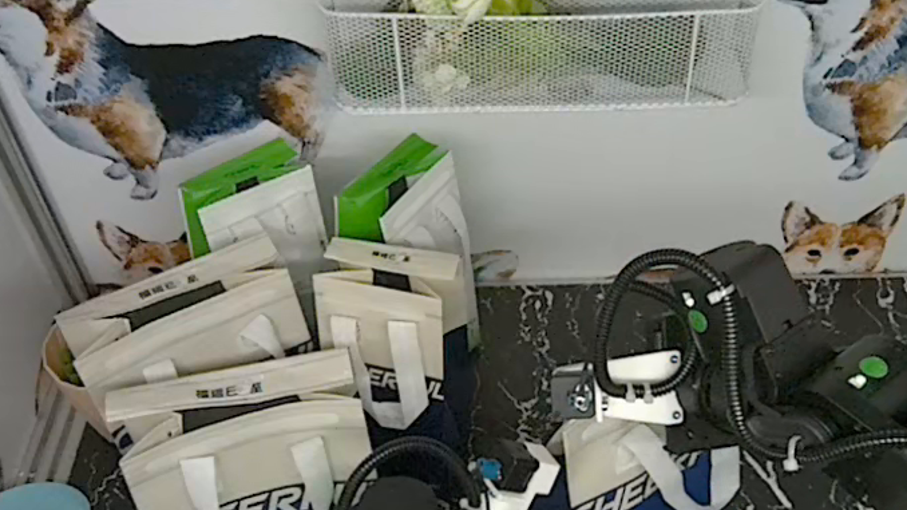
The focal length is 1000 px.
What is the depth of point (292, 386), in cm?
80.3
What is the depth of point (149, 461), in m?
0.767
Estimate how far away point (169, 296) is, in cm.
85.4
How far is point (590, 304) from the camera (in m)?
1.230
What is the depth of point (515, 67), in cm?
89.5
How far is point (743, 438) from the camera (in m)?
0.584
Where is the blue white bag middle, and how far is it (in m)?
(237, 482), 0.824 m
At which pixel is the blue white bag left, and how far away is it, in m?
(245, 308), 0.881 m
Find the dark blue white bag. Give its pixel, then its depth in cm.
(377, 308), 86.7 cm
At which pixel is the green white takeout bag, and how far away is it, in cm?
(268, 198), 96.5 cm
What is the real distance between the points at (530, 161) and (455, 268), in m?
0.329
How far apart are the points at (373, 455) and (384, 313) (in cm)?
20.5
